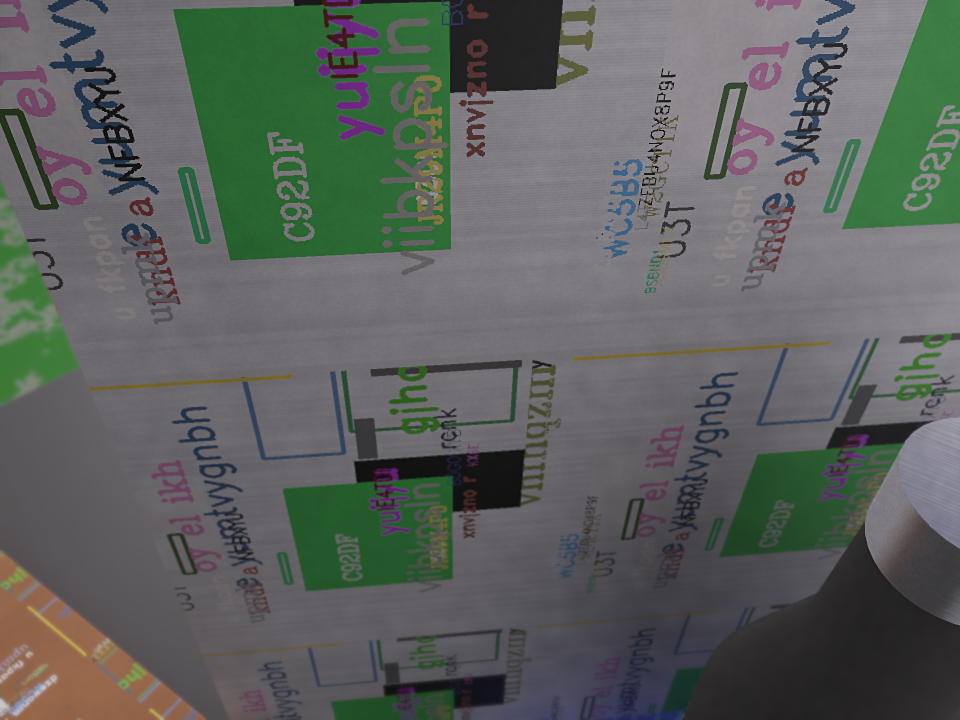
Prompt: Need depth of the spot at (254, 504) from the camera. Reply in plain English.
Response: Close to 23.1 centimeters.

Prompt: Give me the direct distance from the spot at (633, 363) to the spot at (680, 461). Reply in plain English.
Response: Close to 4.2 centimeters.

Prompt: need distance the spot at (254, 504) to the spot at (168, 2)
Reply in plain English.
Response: Approximately 13.0 centimeters.

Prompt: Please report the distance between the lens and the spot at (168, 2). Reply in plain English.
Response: The depth is 13.9 centimeters.

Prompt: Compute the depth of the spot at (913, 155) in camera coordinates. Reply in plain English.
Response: 17.4 centimeters or so.

